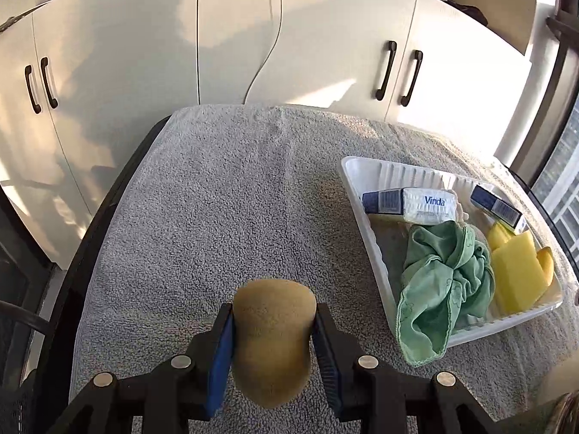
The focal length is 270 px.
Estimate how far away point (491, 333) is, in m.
0.136
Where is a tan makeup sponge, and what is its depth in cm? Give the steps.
Location: (273, 311)
Edge pixels: (235, 343), (308, 343)
Size in the image = 308 - 235 = 73 px
Physical size: about 3.0 cm
Depth = focal length * physical size / size in the image = 270 * 3.0 / 73 = 11.1 cm
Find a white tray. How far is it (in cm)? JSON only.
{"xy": [361, 174], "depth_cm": 25.6}
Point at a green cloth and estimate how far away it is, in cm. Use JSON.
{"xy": [447, 278], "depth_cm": 14.1}
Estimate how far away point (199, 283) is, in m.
0.182
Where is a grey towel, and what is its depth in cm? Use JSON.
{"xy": [235, 195], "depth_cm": 24.3}
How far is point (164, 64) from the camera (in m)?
0.380
